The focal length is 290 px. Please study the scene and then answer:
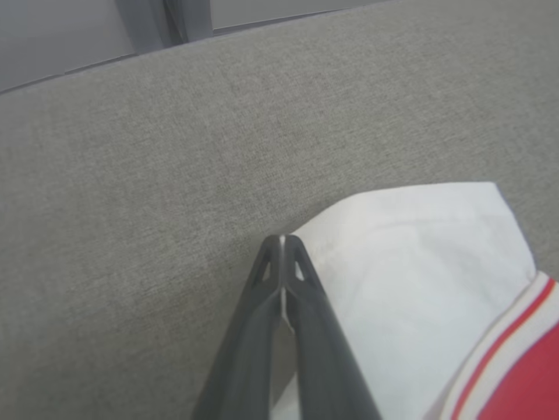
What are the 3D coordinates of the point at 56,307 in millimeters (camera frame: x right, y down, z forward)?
(-76, 33, 96)

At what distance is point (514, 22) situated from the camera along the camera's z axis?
0.782ft

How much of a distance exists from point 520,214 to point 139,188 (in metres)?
0.208

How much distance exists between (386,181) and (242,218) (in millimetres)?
77

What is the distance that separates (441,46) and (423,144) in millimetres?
90

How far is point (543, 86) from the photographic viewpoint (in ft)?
0.701

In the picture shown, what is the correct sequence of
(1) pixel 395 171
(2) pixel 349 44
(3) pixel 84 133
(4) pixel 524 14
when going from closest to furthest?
(3) pixel 84 133 < (1) pixel 395 171 < (2) pixel 349 44 < (4) pixel 524 14

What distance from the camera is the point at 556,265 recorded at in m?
0.158

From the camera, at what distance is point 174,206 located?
116mm

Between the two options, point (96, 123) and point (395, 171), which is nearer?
point (96, 123)

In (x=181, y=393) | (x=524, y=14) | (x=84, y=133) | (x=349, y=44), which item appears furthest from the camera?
(x=524, y=14)

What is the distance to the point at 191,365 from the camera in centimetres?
10.0

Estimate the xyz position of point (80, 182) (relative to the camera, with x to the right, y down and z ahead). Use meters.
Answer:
(-0.077, -0.011, 0.111)

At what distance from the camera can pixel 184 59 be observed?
0.477 ft

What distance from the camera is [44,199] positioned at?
0.106m

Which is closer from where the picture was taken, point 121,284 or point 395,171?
point 121,284

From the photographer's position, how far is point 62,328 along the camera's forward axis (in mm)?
94

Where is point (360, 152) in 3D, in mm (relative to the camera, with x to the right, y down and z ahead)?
(42, -29, 146)

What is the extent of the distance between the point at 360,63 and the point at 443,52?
7.3 centimetres

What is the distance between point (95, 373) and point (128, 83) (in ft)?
0.393

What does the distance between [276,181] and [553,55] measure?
0.963ft

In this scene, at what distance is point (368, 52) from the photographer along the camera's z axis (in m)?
0.173

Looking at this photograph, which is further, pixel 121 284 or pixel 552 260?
pixel 552 260
